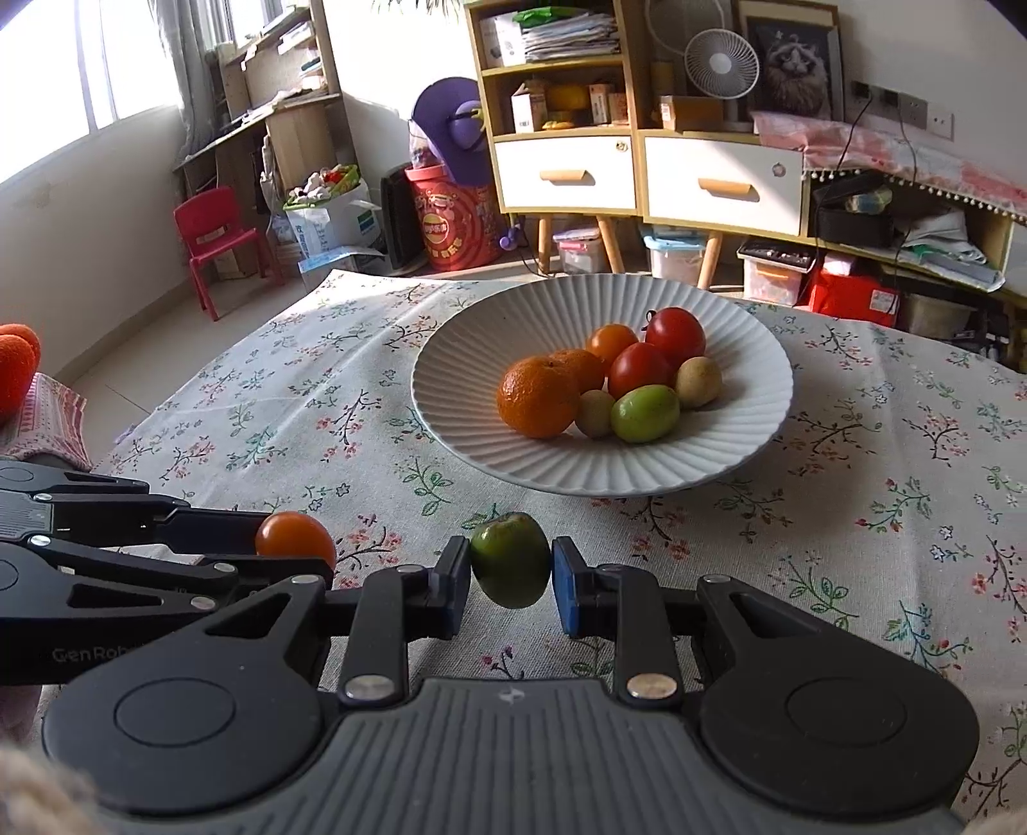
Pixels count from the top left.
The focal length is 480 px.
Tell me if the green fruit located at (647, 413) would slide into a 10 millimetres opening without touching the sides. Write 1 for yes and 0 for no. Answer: 0
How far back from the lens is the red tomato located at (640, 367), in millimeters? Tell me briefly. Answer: 242 millimetres.
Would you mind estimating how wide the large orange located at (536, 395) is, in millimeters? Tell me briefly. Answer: 40 millimetres, roughly.
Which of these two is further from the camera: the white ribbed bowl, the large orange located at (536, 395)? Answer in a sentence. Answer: The white ribbed bowl is more distant.
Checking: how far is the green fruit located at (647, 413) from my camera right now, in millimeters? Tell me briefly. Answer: Looks like 221 millimetres.
